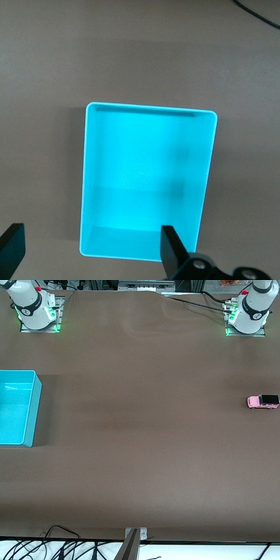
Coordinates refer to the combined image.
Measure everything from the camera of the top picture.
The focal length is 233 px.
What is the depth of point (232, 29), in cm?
48.0
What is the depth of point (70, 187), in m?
0.56
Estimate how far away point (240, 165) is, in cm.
53.6
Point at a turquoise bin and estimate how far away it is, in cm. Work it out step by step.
Location: (90, 180)
Opposite edges: (141, 260), (152, 106)
Size in pixels = √((152 - 141)² + (260 - 106)²) = 154 px
Actual size ≈ 32.4 cm
Distance from the camera = focal length × actual size / size in pixels = 233 × 32.4 / 154 = 49.0 cm
